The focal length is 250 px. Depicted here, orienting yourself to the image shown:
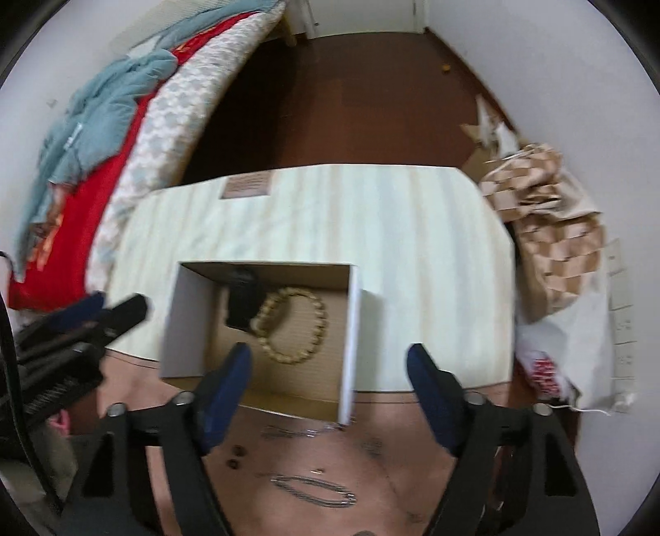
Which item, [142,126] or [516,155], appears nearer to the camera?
[142,126]

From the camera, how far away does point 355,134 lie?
90.5cm

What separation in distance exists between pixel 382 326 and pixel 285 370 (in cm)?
10.7

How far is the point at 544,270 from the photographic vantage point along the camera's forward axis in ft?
1.379

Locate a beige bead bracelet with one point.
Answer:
(297,326)

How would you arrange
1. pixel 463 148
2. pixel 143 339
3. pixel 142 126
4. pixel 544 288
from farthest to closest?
pixel 463 148 → pixel 142 126 → pixel 544 288 → pixel 143 339

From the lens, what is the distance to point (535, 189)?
41.2 cm

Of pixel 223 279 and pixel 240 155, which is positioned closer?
pixel 223 279

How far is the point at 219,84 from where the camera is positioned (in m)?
0.536

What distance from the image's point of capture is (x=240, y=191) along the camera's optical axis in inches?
12.65

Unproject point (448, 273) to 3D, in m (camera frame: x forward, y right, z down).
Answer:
(0.242, 0.124, -0.007)

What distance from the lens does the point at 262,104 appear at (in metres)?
1.080

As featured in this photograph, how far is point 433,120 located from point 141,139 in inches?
42.22

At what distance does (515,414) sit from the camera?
6.2 centimetres

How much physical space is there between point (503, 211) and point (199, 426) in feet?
1.907

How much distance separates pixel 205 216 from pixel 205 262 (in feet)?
0.460

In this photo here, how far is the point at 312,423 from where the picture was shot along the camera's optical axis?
225mm

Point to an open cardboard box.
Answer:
[351, 330]

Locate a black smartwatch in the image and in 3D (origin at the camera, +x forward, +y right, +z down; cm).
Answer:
(243, 301), at (20.9, -7.2, 1.8)

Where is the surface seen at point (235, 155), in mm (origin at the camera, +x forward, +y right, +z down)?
(983, -413, -556)
